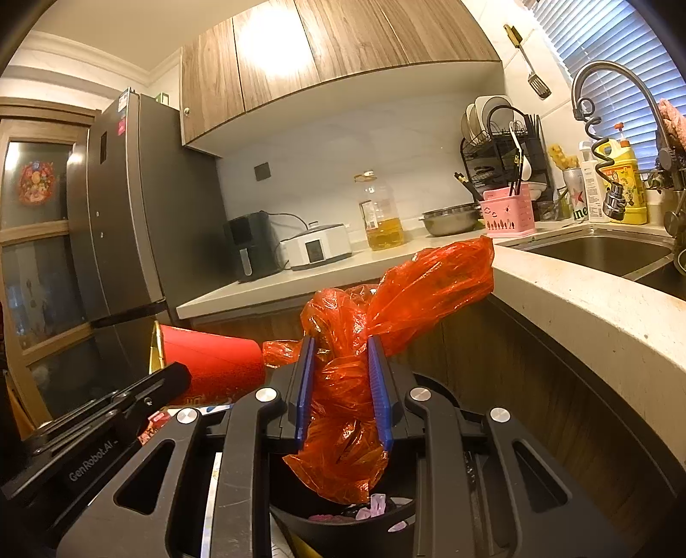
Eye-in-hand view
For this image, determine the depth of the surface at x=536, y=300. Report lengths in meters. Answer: The camera sees the surface at x=536, y=300 at a depth of 0.229 m.
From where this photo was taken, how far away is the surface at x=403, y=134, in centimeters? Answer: Relative to the camera, the surface at x=403, y=134 sits at a depth of 117.9 cm.
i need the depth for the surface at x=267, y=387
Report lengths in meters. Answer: Relative to the camera, the surface at x=267, y=387 sits at a depth of 0.082 m.
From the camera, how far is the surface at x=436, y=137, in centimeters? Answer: The surface at x=436, y=137 lies at roughly 115.5 cm from the camera.
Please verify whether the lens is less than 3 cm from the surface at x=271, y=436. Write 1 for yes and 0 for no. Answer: 0
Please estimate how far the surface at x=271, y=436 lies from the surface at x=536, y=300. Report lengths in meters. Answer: Going straight from the surface at x=271, y=436 to the surface at x=536, y=300 covers 0.284 m.
